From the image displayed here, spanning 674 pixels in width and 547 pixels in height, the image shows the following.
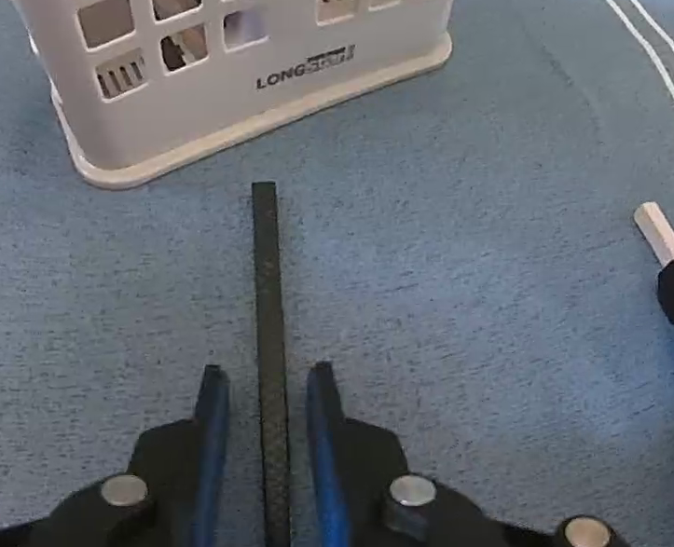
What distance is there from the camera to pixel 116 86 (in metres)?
0.128

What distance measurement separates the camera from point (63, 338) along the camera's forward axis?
0.127 m

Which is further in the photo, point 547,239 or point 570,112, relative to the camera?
point 570,112

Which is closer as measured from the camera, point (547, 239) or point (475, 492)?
point (475, 492)

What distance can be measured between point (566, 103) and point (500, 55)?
0.098 feet

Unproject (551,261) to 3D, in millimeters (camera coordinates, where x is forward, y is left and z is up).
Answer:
(149, -59, 3)

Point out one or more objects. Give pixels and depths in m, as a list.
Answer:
- long black chopstick (268,350): 0.131 m

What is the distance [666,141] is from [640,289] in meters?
0.062

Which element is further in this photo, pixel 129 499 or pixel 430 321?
pixel 430 321

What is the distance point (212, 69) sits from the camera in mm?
140

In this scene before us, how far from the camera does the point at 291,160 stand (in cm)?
16.2

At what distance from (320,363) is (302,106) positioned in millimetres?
83

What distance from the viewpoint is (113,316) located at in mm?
132

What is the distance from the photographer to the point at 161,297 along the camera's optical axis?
13.7cm

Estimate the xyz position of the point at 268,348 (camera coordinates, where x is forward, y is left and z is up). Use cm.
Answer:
(13.2, 1.6, -1.8)

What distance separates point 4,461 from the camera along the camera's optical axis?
0.357 ft

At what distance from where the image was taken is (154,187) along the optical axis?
6.05 inches

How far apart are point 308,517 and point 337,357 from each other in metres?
0.038
